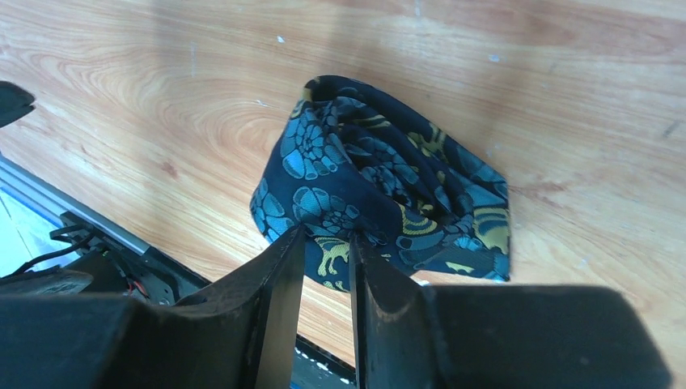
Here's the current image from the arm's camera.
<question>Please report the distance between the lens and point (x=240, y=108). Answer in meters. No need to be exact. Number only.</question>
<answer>0.21</answer>
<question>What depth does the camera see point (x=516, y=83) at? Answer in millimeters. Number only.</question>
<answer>136</answer>
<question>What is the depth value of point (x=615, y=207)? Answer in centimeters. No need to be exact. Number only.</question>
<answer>14</answer>
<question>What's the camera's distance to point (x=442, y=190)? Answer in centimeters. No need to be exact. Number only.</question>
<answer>15</answer>
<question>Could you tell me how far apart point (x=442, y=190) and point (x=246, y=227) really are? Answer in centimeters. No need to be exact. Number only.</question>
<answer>17</answer>
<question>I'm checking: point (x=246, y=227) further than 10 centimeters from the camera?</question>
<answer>yes</answer>
